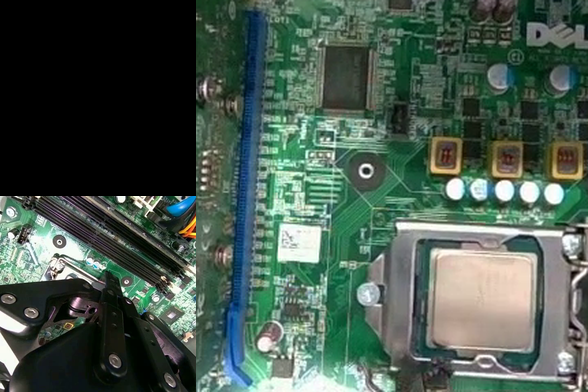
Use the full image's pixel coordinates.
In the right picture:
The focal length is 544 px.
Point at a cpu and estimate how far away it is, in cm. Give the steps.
Location: (483, 301)
Edge pixels: (430, 299), (535, 305)
Size in pixels = sqrt((535 - 430)**2 + (305 - 299)**2) = 105 px
Actual size ~ 3.1 cm
Distance from the camera = focal length * actual size / size in pixels = 544 * 3.1 / 105 = 16.1 cm
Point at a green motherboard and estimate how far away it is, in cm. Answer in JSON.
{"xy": [401, 24], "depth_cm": 17.3}
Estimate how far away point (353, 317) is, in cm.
16.9
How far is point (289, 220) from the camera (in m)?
0.171
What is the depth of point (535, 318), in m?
0.163
